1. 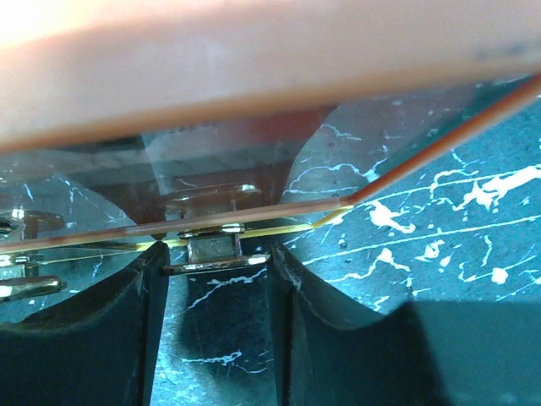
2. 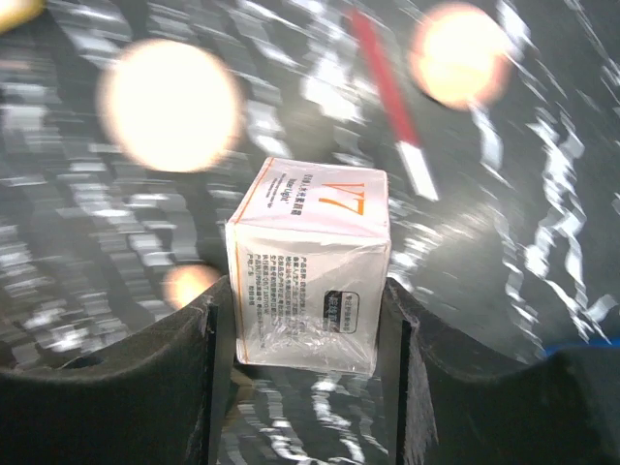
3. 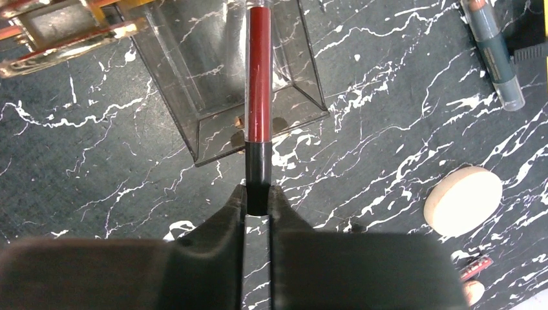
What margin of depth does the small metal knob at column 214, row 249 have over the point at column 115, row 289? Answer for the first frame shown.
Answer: 4.7 centimetres
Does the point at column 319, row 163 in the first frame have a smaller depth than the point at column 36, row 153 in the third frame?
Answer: yes
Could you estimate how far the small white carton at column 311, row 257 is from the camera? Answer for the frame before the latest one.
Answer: 12.3 centimetres
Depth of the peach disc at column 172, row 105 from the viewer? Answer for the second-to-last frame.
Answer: 29.8 centimetres
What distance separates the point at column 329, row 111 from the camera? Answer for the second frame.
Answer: 29.8 centimetres
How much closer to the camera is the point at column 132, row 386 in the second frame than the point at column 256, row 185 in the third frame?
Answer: 7.5 centimetres
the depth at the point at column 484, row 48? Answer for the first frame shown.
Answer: 5.2 centimetres
